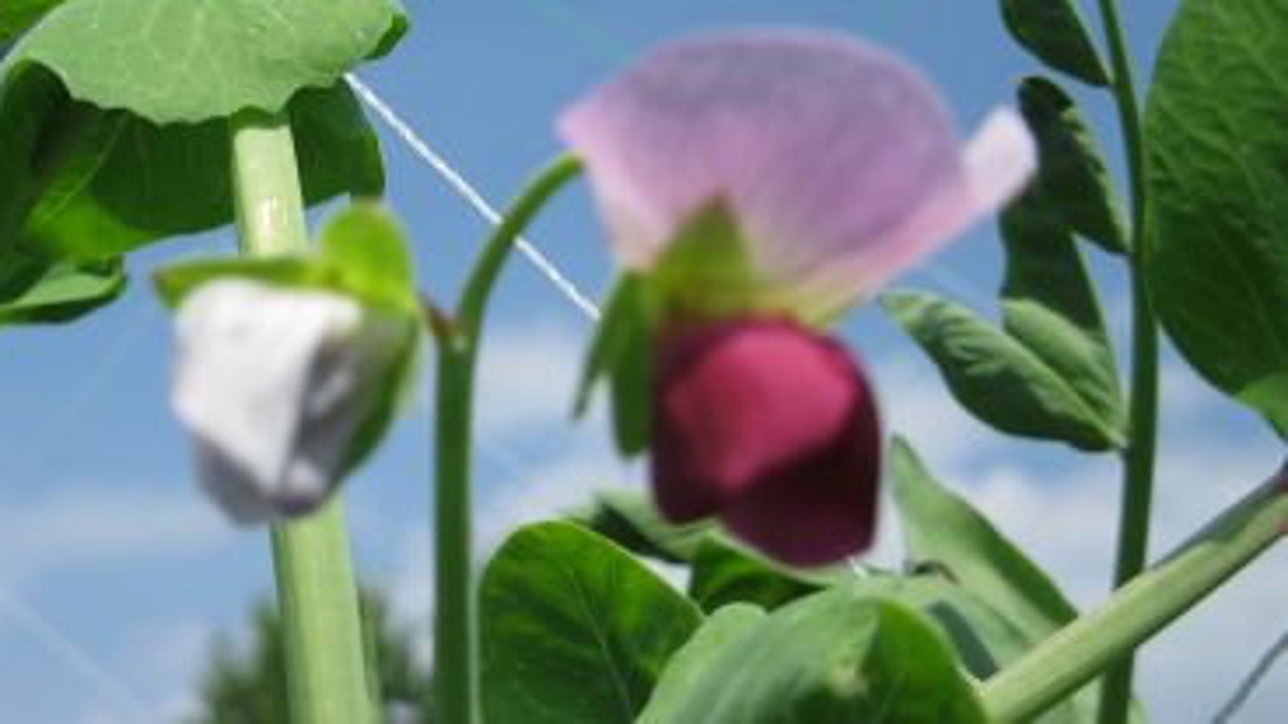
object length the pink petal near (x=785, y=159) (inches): 1
